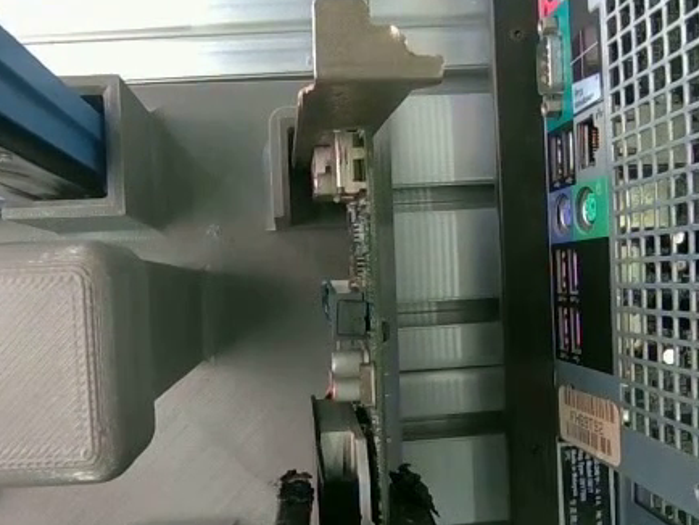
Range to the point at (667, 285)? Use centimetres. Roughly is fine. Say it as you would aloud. fourteen centimetres
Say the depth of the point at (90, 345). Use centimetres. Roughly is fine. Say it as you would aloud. seven centimetres
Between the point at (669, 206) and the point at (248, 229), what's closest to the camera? the point at (669, 206)
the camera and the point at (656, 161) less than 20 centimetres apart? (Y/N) Y
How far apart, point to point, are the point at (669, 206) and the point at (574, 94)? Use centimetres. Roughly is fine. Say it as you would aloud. six centimetres
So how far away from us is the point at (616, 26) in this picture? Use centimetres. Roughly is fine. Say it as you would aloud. sixteen centimetres
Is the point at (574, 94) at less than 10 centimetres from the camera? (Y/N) N
